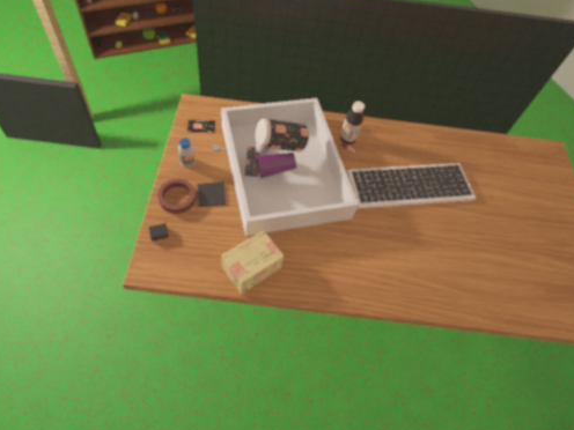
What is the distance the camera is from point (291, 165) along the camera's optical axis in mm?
1171

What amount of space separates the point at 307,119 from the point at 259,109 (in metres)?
0.171

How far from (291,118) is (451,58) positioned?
64.4 cm

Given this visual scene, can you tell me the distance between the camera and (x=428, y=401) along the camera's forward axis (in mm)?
1825

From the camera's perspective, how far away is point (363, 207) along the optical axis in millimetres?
1216

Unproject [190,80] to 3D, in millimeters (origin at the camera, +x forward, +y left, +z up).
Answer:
(2669, 616, 859)

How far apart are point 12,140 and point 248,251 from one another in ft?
6.405

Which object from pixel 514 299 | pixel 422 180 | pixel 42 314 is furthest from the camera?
pixel 42 314

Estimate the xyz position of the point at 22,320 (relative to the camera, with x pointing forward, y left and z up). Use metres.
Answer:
(1.807, 1.126, -0.451)

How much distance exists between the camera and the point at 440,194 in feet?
4.113

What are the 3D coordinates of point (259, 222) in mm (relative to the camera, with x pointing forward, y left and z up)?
(1092, 70, -19)

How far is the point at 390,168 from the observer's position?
4.234 ft

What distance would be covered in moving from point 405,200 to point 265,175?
40.8cm

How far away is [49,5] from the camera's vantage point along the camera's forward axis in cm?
181.5

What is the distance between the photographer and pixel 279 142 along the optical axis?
1164 mm

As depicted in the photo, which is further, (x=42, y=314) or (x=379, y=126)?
(x=42, y=314)

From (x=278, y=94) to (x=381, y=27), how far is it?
1.569 ft

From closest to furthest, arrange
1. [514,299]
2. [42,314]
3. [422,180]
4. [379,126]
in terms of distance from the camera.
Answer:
[514,299] → [422,180] → [379,126] → [42,314]

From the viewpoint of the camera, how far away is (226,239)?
112.3cm

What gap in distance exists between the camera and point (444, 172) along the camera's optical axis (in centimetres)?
130.0

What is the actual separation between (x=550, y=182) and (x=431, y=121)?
0.568m

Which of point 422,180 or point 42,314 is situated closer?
point 422,180
